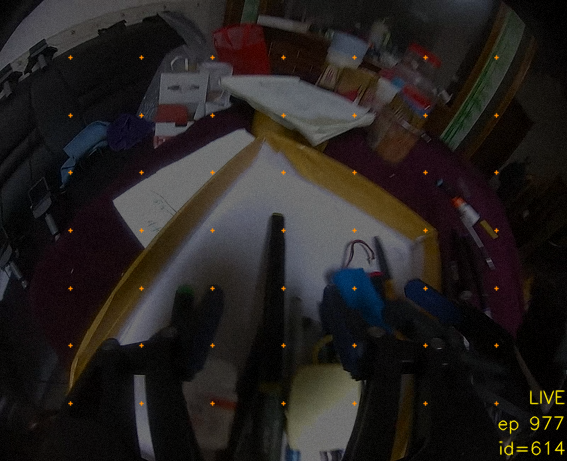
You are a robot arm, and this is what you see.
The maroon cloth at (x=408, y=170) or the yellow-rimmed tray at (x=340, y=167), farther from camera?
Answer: the maroon cloth
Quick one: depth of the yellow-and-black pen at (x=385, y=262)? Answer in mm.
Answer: approximately 200 millimetres
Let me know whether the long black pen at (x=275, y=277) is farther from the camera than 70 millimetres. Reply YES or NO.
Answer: YES
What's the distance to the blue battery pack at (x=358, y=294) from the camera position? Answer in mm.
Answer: approximately 154 millimetres
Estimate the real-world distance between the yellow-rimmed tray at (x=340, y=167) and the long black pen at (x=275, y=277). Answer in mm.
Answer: approximately 133 millimetres
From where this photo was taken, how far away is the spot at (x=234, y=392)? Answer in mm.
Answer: approximately 103 millimetres
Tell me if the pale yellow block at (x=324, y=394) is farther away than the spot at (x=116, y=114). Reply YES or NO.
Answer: NO
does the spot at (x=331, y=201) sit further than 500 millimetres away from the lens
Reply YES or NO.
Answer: NO
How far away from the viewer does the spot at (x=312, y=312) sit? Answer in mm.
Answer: approximately 160 millimetres
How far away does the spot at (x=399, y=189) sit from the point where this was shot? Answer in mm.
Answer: approximately 295 millimetres
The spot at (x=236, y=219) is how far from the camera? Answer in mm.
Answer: approximately 186 millimetres
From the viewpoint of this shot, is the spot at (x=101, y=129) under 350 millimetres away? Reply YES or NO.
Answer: NO
